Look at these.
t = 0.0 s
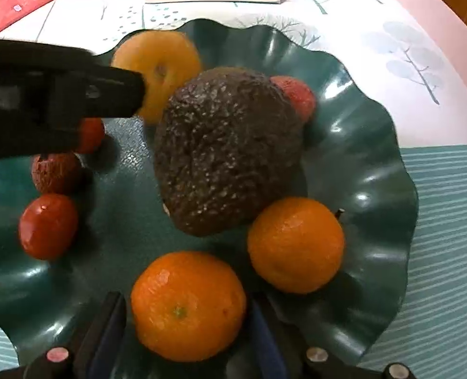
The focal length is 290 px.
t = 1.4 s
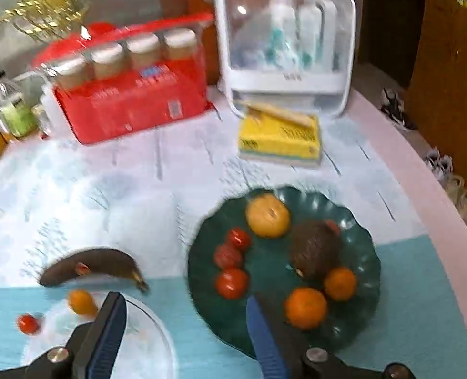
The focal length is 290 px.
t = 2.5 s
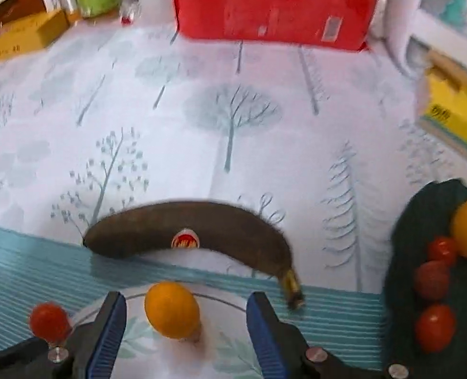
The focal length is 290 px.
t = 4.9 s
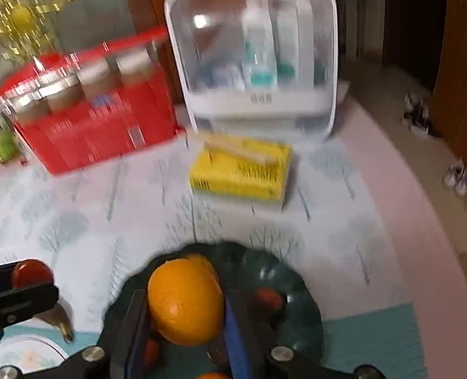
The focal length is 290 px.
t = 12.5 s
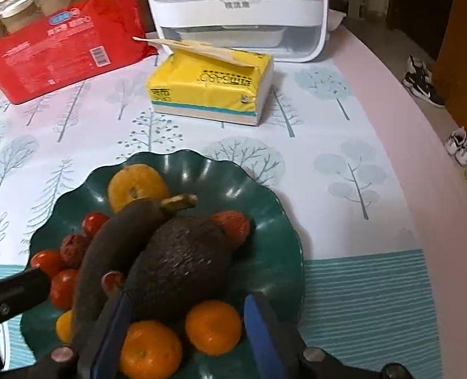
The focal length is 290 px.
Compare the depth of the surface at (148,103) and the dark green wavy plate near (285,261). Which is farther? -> the surface at (148,103)
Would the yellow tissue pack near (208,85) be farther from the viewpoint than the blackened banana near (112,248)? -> yes
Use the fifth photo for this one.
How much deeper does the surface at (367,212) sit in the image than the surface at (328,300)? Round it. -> 2 inches
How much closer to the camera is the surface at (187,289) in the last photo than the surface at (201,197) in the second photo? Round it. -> 10 inches
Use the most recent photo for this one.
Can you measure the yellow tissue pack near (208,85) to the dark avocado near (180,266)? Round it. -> 8 inches
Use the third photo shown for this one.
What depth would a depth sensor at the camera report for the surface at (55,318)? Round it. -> 6 inches
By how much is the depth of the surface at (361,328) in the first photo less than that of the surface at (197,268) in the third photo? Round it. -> 4 inches
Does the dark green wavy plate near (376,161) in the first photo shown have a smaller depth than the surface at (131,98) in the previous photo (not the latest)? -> yes
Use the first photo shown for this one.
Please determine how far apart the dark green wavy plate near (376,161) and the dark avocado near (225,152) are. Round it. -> 3 inches
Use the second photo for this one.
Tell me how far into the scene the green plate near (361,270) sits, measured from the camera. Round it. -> 13 inches
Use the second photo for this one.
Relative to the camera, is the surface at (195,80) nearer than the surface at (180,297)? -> no
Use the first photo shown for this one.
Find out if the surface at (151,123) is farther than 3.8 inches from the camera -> yes
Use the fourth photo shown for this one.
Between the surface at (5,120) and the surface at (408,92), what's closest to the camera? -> the surface at (5,120)
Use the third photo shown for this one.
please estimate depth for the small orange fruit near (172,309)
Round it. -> 6 inches
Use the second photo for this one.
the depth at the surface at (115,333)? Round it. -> 3 inches
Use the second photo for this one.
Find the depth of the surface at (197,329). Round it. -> 12 inches
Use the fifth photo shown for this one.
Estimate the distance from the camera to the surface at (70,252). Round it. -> 8 inches
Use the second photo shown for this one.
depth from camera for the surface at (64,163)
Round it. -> 20 inches
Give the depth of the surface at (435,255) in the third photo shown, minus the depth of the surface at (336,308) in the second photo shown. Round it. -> -5 inches
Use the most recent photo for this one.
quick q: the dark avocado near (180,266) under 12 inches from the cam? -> yes
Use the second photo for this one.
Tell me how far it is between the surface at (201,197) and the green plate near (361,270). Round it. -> 10 inches
